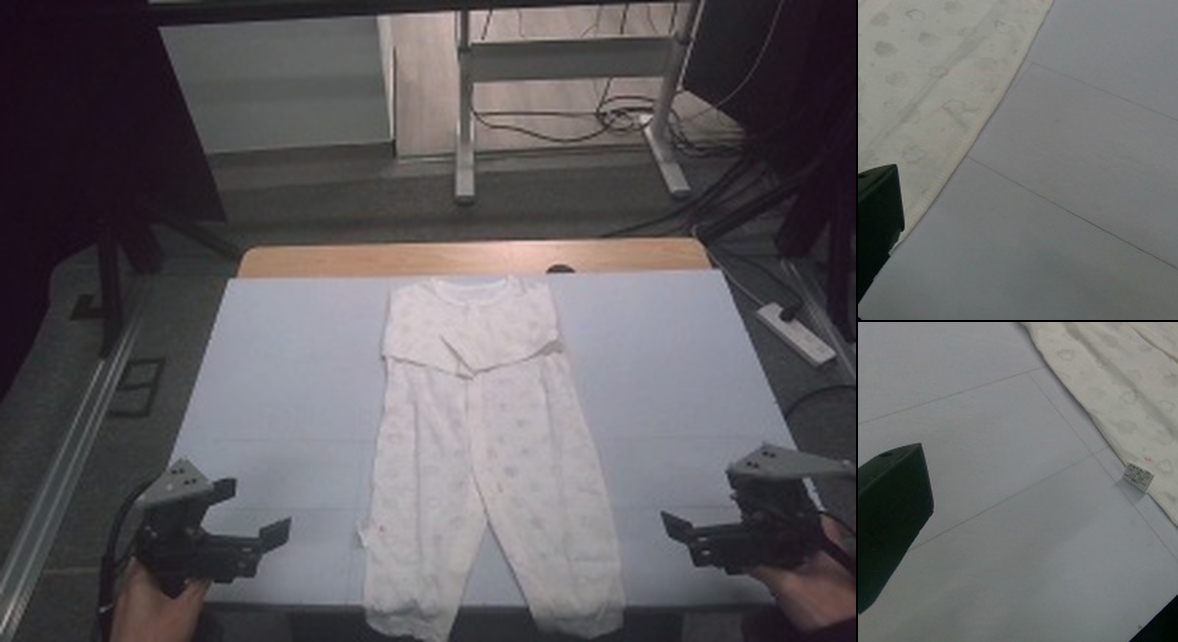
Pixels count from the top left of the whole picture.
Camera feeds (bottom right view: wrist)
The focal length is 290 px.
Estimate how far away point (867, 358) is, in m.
0.214
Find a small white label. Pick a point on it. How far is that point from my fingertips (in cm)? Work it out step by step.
Where the fingertips would meet: pixel (1060, 469), depth ≈ 10.8 cm
Small white label: pixel (1137, 477), depth ≈ 20.2 cm
Ahead = object depth - fingertip depth = 20.2 - 10.8 = 9.4 cm
Right of the fingertips ≈ 5.8 cm
Down from the fingertips ≈ 0.1 cm
Straight-line distance = √(ahead² + right² + down²) = √(9.4² + 5.8² + 0.1²) = 11.0 cm
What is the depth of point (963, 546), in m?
0.166
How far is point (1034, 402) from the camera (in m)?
0.229
